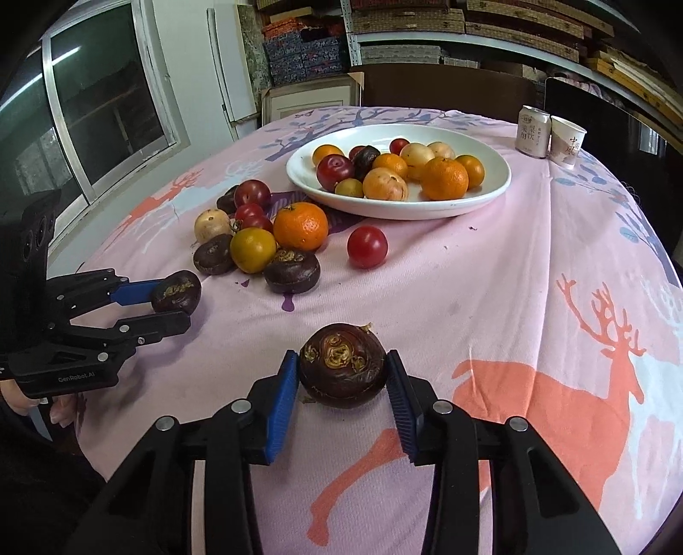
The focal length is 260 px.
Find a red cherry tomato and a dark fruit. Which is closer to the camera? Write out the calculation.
Red cherry tomato: pixel (366, 245), depth ≈ 18.1 cm
Dark fruit: pixel (342, 370), depth ≈ 10.6 cm
Compare the depths: 10.6 < 18.1
Answer: dark fruit
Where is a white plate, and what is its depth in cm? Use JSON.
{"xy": [378, 135], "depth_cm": 34.4}
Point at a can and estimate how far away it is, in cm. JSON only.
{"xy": [534, 124], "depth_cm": 28.8}
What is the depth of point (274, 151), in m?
0.42
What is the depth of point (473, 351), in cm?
13.4
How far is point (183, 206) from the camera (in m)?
0.33
